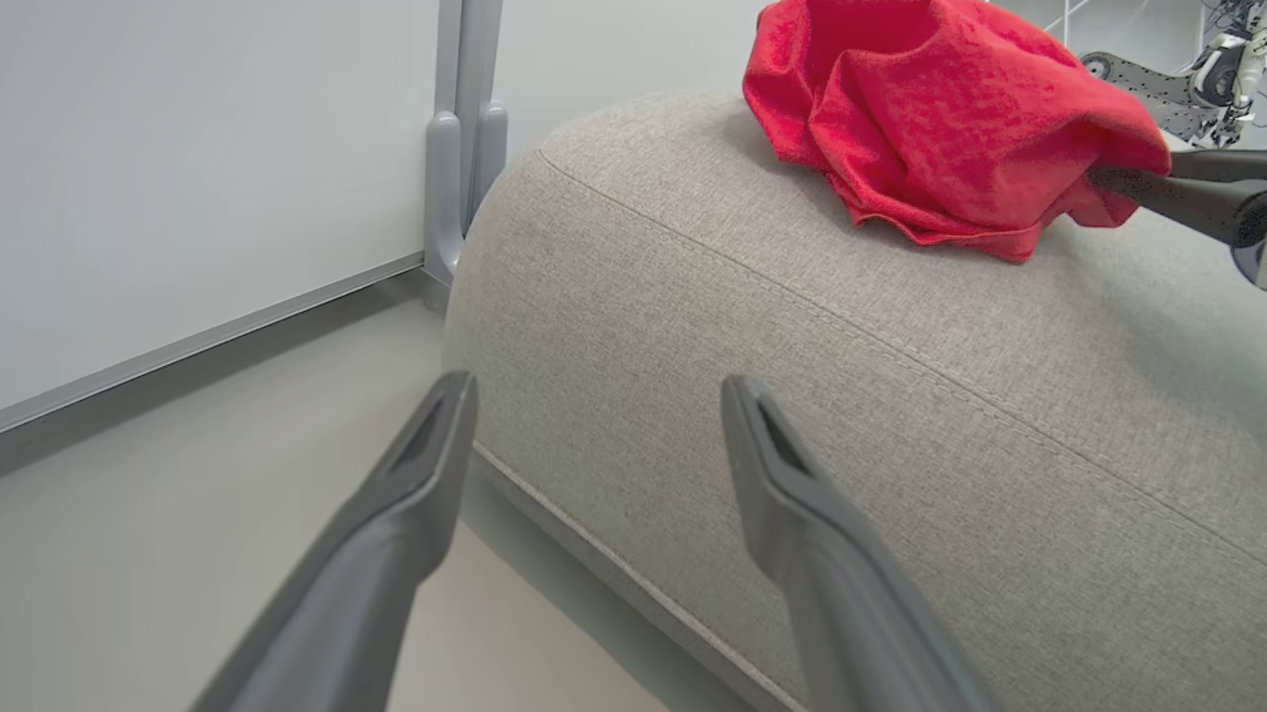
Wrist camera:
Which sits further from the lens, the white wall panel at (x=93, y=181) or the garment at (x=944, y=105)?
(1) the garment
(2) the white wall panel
(2) the white wall panel
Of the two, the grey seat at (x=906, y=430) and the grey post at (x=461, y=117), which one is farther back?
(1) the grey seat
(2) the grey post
(2) the grey post
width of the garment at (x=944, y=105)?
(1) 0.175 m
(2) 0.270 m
(1) 0.175 m
